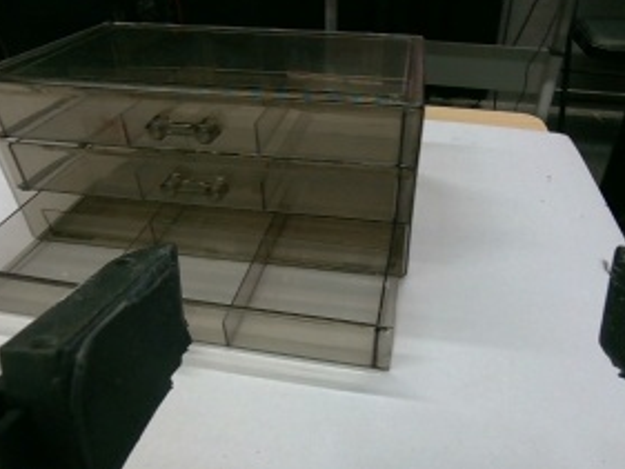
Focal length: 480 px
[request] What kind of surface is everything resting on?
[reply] A white tabletop
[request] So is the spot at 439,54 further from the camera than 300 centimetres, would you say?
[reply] no
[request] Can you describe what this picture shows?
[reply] A smoky transparent set of drawers with its lowest drawer pulled open sits on a white table, with dark gripper fingers at the edges of the view.
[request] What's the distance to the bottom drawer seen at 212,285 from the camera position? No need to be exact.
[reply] 28 centimetres
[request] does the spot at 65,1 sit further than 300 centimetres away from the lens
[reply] no
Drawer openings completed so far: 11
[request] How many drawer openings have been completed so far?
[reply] 11 drawer openings
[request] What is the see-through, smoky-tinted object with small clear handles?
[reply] It is a transparent plastic drawer organizer.
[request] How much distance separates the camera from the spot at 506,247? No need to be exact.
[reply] 29 centimetres
